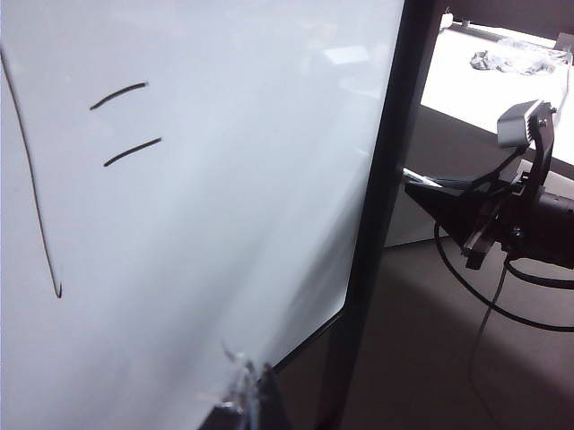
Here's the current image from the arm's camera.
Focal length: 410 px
the point at (211, 367) to the whiteboard at (224, 179) dist: 0.17m
the point at (238, 198) camera depth: 0.27m
more remote of the point at (465, 79) and the whiteboard at (224, 179): The point at (465, 79)
greater camera distance (the point at (547, 157), the point at (352, 293)): The point at (352, 293)
the point at (288, 293) observed depth: 0.38m
the point at (240, 289) camera range: 0.32m
camera-to-point at (211, 367) distance: 0.34m
distance from the point at (547, 157) to the point at (465, 79): 0.73m
